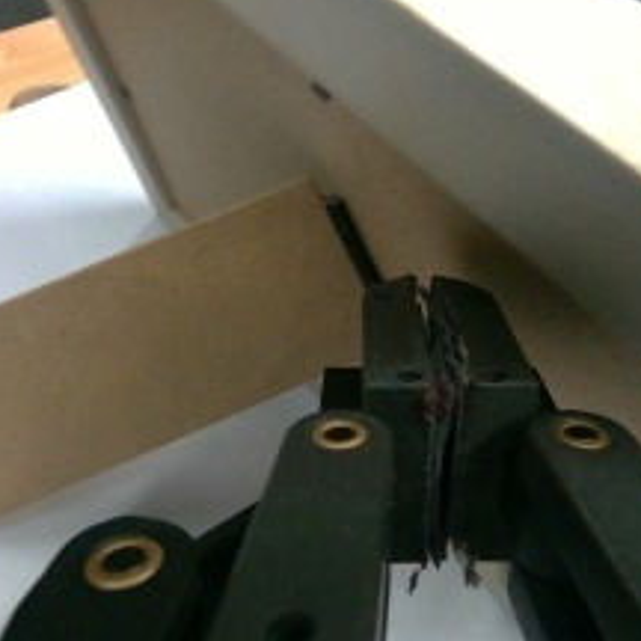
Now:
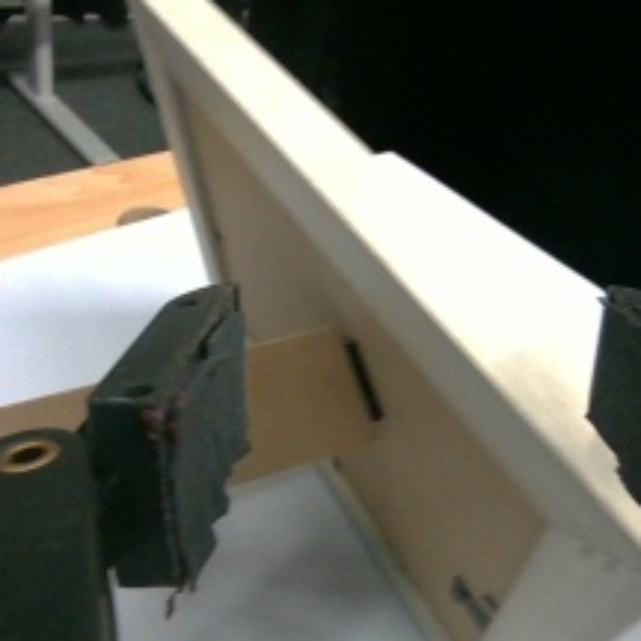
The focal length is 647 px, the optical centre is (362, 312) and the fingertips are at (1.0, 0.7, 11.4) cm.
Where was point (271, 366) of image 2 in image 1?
[218, 255]
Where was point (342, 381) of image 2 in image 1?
[330, 263]
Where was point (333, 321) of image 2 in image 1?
[306, 172]
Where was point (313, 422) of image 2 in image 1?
[296, 332]
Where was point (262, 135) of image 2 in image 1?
out of view
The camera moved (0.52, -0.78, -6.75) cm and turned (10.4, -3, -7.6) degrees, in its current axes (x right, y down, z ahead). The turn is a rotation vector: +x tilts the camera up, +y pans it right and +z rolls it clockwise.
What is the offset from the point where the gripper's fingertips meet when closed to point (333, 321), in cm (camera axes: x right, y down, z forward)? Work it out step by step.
Same point in image 1: (306, 172)
Lens distortion: small
With the camera's turn undone = (306, 172) rotated by (-10.4, 3, 7.6) degrees = (352, 288)
Shift in y = 288 - 321 = -33 px
Pixels from centre = 288 - 312 = -24 px
Depth = (focal length * move down - pixels from centre * move ahead) / shift = (647 * (-0.78) - (-24) * (-6.75)) / (-33) = (-504.66 - 162) / (-33) = -666.66 / (-33) = 20.2 cm
Right of the camera = (x - centre x) * depth / focal length = (333 - 362) * 20.2 / 647 = -0.9 cm
Down from the camera = (y - centre y) * depth / focal length = (321 - 312) * 20.2 / 647 = 0.3 cm
From the fingertips = (right, down, depth) - fingertips = (-0.9, 0.3, 20.2) - (1.0, 0.7, 11.4) = (-1.9, -0.4, 8.8) cm
Would closing now pinch that exact spot? no
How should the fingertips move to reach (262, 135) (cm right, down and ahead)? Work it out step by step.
Same point in image 1: out of view, so can't triangulate
Estimated depth: about 17.1 cm
Right of the camera = (x - centre x) * depth / focal length = (262 - 362) * 17.1 / 647 = -2.6 cm
Down from the camera = (y - centre y) * depth / focal length = (135 - 312) * 17.1 / 647 = -4.7 cm
From the fingertips = (right, down, depth) - fingertips = (-2.6, -4.7, 17.1) - (1.0, 0.7, 11.4) = (-3.6, -5.4, 5.7) cm
Would closing now pinch that exact spot? no
